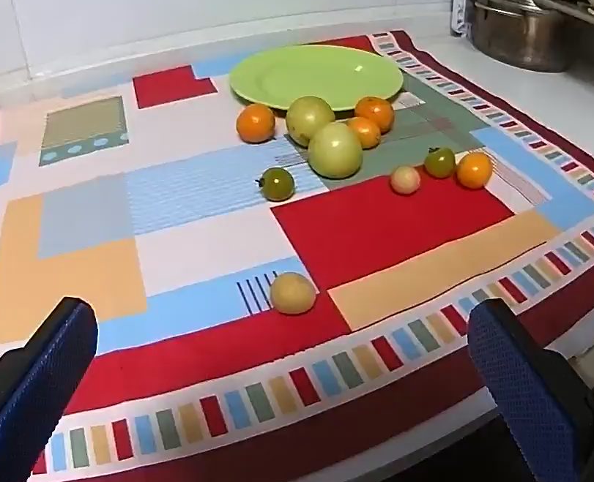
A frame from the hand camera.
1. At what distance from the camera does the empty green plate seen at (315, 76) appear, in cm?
About 57.0 centimeters
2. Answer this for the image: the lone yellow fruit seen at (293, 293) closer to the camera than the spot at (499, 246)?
Yes
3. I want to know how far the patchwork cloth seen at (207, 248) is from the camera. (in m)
About 0.337 meters
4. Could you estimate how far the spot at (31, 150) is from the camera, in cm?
About 45.5 centimeters
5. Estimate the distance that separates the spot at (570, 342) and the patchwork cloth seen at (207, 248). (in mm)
About 270 millimeters
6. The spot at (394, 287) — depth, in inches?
About 12.0 inches
